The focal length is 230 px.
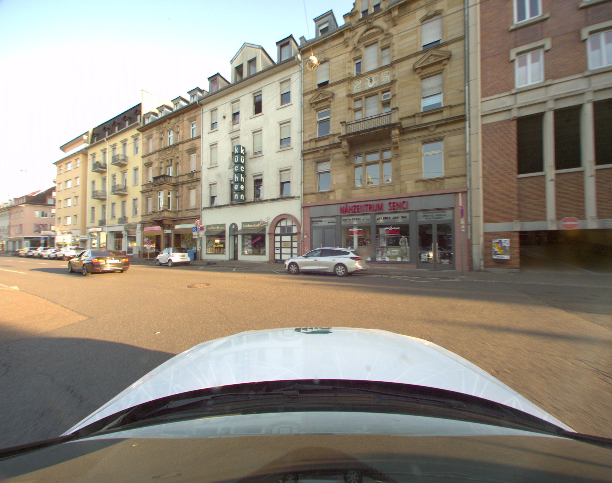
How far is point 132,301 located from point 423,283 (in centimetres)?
976

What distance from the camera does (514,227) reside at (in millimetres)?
11788

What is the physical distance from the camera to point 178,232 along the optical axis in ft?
80.9

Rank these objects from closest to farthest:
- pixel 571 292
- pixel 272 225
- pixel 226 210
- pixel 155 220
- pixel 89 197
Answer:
pixel 571 292, pixel 272 225, pixel 226 210, pixel 155 220, pixel 89 197

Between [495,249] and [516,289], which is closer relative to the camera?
[516,289]

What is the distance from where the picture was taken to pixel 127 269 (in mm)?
12405

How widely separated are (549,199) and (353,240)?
11.4 meters

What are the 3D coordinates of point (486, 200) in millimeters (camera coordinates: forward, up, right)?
(12361, 2124, 9534)

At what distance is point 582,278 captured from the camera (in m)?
9.86

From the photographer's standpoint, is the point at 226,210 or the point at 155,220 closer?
the point at 226,210

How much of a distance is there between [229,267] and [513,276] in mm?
17076

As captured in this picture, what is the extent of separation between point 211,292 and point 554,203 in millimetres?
16033

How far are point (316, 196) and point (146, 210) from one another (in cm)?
2336

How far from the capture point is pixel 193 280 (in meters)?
10.3

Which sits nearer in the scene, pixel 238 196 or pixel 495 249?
pixel 495 249

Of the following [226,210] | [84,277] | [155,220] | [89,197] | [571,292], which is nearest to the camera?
[571,292]

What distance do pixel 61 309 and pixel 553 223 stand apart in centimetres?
1890

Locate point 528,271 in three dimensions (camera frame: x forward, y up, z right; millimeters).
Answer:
(11572, -1544, 11036)

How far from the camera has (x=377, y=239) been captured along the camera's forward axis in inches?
709

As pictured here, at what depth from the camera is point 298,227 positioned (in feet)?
58.3

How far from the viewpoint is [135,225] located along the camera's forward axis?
29.0 metres

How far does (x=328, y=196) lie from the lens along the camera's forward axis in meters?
16.7

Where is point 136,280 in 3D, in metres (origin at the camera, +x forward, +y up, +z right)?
(10.25, -1.80, -7.78)
